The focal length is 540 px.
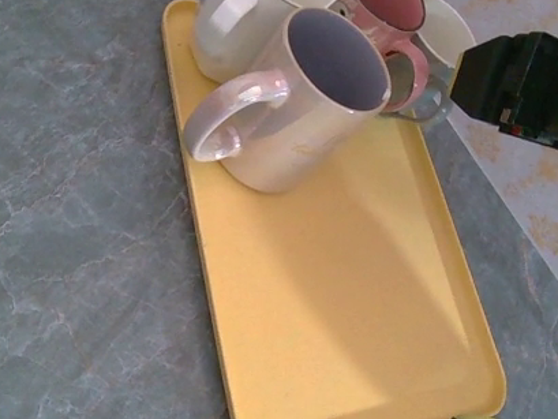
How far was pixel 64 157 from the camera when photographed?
1.167 feet

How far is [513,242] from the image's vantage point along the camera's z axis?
58.8cm

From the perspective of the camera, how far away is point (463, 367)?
458 mm

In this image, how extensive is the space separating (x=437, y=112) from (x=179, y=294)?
294 mm

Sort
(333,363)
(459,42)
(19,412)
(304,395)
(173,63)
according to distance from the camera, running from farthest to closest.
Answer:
1. (459,42)
2. (173,63)
3. (333,363)
4. (304,395)
5. (19,412)

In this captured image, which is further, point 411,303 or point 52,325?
point 411,303

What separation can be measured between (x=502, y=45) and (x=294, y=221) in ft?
0.645

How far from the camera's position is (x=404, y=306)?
1.487 ft

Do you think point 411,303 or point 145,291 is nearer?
point 145,291

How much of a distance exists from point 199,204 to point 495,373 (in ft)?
0.982

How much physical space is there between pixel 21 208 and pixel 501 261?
18.08 inches

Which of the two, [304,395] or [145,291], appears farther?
[304,395]

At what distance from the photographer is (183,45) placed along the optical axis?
0.448 meters

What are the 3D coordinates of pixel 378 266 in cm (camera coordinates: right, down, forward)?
(8.5, 4.9, 45.8)

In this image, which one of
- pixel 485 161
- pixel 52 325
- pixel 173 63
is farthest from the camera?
pixel 485 161

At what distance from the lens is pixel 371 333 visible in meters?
0.422

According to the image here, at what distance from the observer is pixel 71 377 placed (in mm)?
297

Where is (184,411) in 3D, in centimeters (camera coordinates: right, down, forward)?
(-5.8, 12.4, 32.1)

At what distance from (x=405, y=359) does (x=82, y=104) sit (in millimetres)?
314

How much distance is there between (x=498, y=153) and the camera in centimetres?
68.9

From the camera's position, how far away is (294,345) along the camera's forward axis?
379 millimetres

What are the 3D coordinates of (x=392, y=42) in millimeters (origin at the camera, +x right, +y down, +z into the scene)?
(87, -128, 423)

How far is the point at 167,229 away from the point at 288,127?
10.9cm
